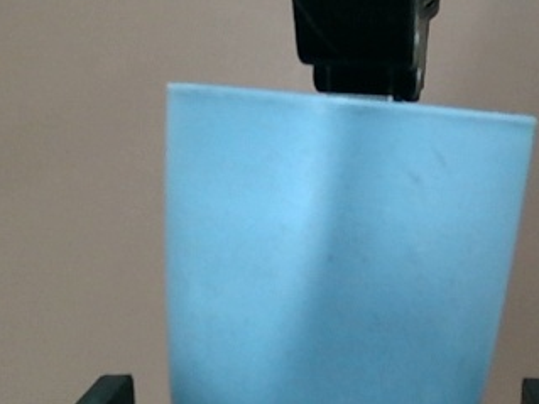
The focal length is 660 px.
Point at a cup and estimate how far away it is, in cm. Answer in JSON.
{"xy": [338, 298], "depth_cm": 13.9}
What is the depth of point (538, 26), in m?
0.708
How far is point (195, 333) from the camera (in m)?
0.149
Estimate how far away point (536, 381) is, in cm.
14.8
